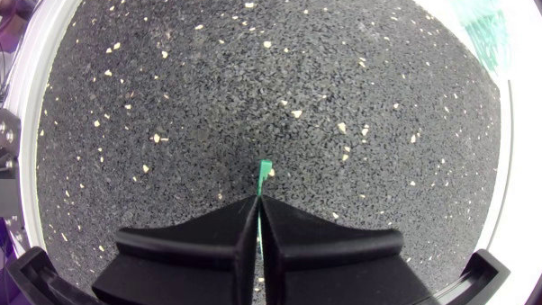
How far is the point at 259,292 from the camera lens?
0.130m

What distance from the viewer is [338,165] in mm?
130

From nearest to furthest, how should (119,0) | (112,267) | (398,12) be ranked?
(112,267), (119,0), (398,12)

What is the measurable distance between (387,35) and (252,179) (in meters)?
0.157

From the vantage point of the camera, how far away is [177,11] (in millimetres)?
112

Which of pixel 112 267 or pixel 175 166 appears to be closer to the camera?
pixel 112 267

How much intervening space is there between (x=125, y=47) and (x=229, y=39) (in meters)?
0.082

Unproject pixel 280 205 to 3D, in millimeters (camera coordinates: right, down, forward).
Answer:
(4, 23, 85)

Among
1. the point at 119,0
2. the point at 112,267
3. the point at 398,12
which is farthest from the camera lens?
the point at 398,12

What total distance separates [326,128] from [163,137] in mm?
105

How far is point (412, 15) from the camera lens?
0.432ft

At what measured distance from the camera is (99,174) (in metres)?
0.113

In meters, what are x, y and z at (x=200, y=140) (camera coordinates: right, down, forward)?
(-0.043, -0.007, 0.120)

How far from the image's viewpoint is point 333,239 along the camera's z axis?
0.043 m

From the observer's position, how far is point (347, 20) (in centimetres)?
12.5

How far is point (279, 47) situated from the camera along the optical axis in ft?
0.399

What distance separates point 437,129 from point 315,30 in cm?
13.7

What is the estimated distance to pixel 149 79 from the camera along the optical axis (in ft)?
0.373

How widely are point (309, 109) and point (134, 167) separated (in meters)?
0.123

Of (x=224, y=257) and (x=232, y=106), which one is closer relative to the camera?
(x=224, y=257)

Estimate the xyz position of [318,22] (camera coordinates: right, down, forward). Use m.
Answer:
(0.035, -0.093, 0.123)

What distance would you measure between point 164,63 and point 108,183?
0.096 metres
